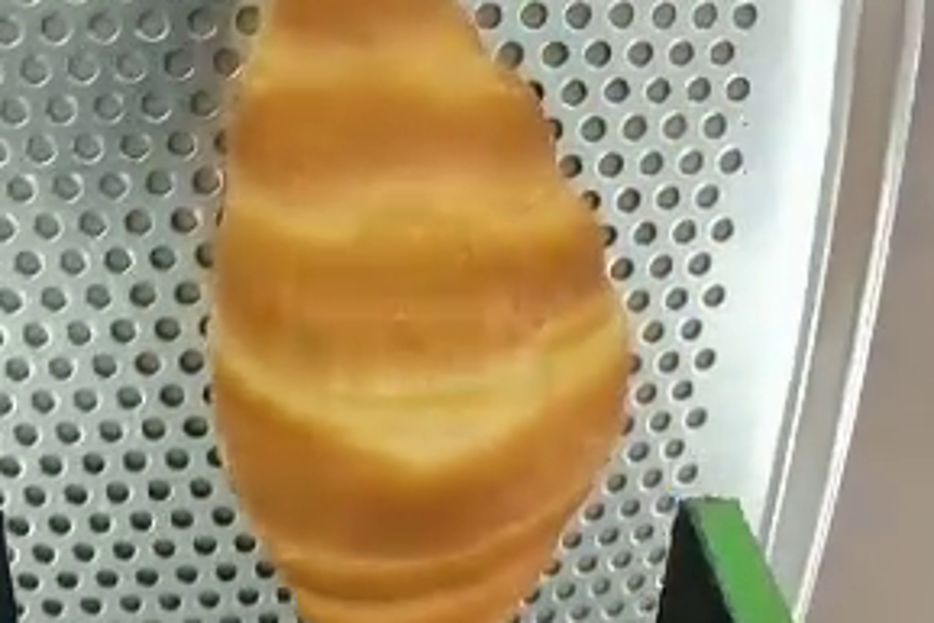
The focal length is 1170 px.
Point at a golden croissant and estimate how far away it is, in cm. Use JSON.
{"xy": [412, 317], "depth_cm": 16.3}
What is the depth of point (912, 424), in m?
0.239
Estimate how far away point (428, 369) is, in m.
0.163
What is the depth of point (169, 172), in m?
0.199
